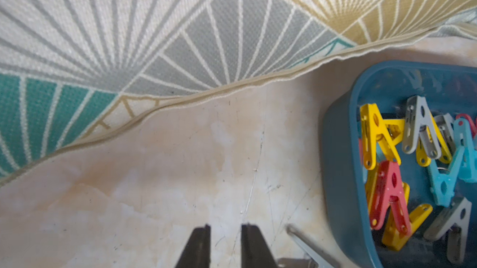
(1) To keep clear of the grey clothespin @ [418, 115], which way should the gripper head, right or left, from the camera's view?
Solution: left
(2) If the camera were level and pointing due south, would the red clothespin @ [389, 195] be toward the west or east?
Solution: west
